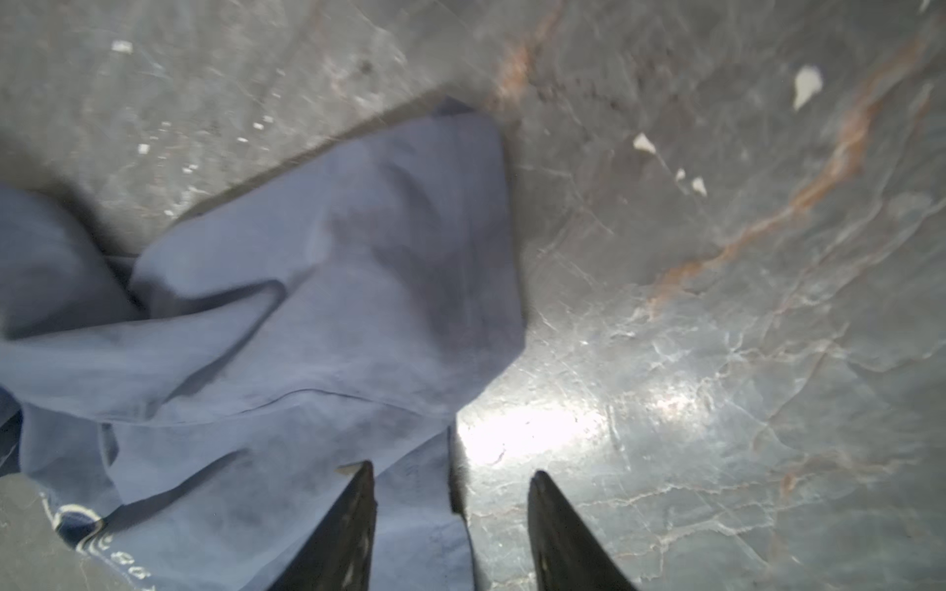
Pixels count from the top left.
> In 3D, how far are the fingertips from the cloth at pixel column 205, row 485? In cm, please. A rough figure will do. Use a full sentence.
The gap between the jaw tips and the cloth is about 19 cm.
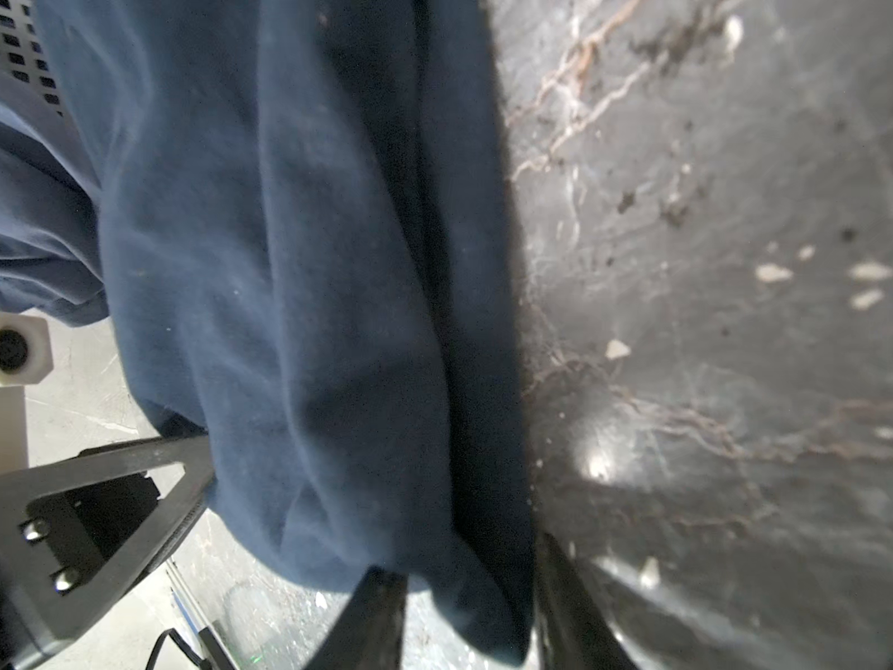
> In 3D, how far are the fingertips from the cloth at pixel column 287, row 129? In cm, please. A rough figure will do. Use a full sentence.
The gap between the jaw tips and the cloth at pixel column 287, row 129 is about 10 cm.
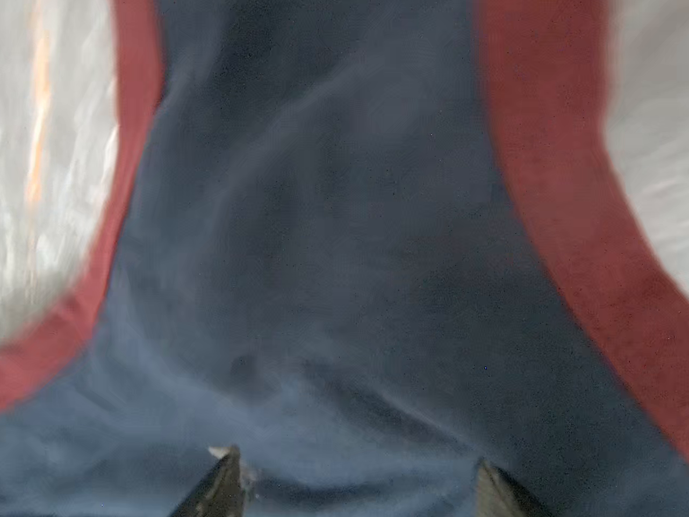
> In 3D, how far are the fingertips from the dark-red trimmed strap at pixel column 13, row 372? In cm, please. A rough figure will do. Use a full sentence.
The gap between the jaw tips and the dark-red trimmed strap at pixel column 13, row 372 is about 16 cm.
